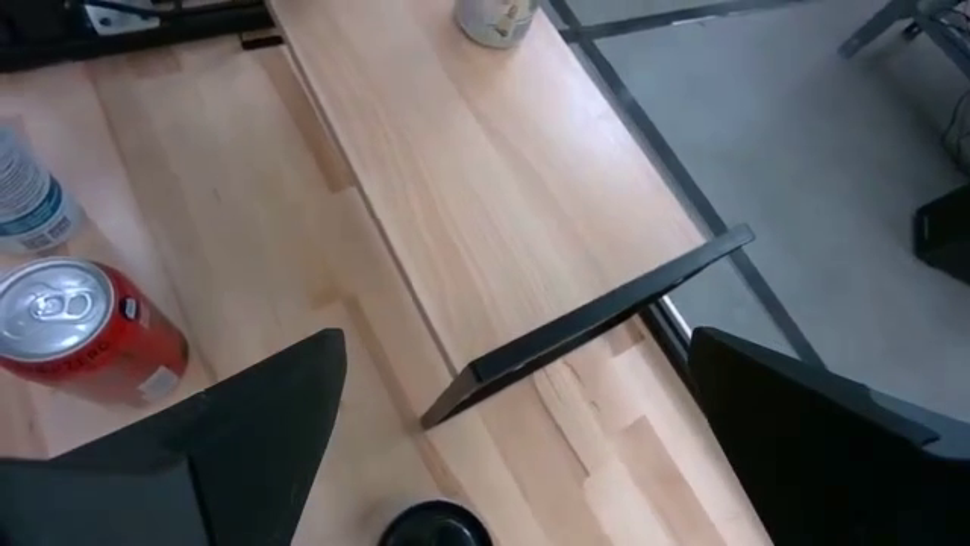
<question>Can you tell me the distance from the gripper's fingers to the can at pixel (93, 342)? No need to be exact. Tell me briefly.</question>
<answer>Straight-line range from the fingertips to the can at pixel (93, 342): 24 centimetres.</answer>
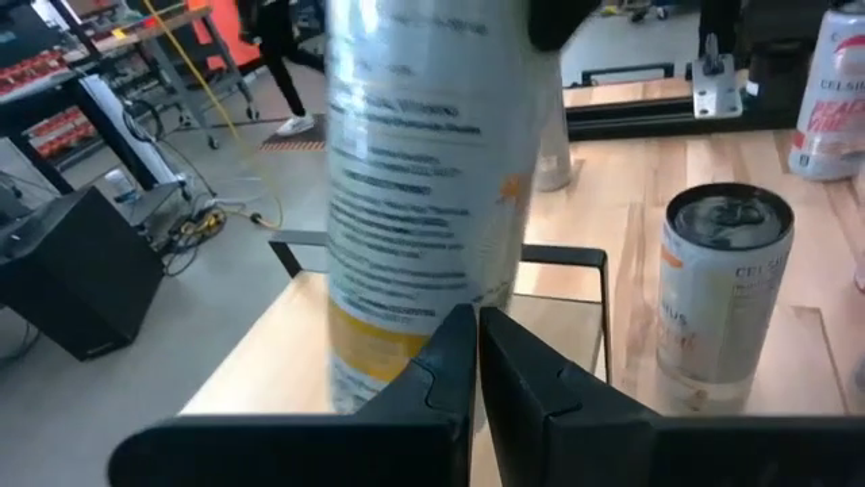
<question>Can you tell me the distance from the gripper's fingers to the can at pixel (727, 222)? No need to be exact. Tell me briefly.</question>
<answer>Straight-line range from the fingertips to the can at pixel (727, 222): 17 centimetres.</answer>
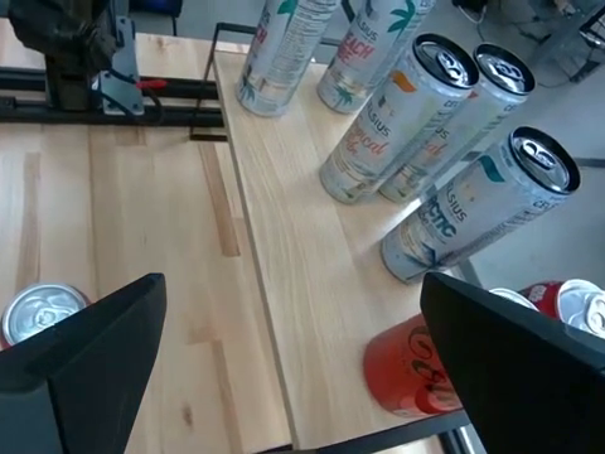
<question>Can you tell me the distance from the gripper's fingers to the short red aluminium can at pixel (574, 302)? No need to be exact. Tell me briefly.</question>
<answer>Straight-line range from the fingertips to the short red aluminium can at pixel (574, 302): 23 centimetres.</answer>
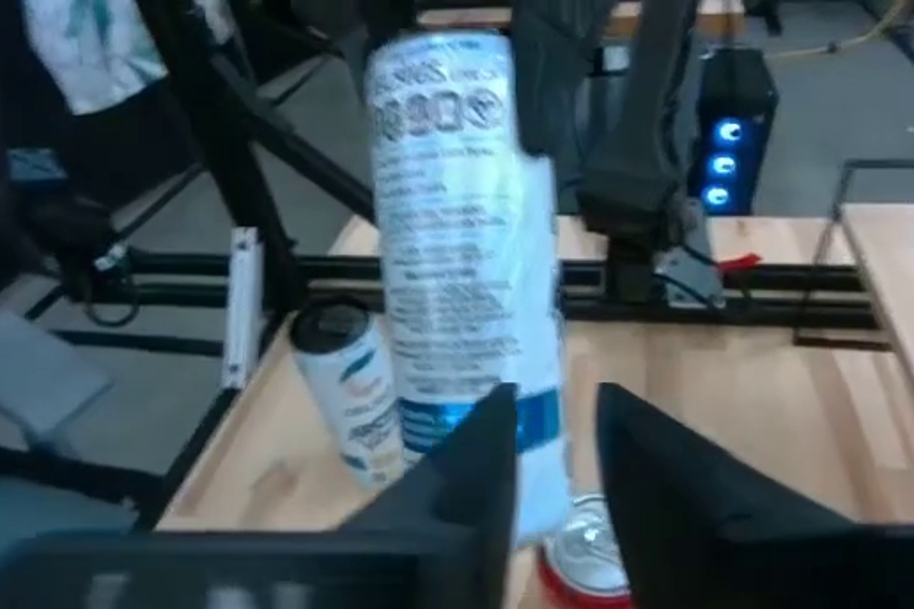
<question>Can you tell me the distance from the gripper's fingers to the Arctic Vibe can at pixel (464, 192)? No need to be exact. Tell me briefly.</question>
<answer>Straight-line range from the fingertips to the Arctic Vibe can at pixel (464, 192): 8 centimetres.</answer>
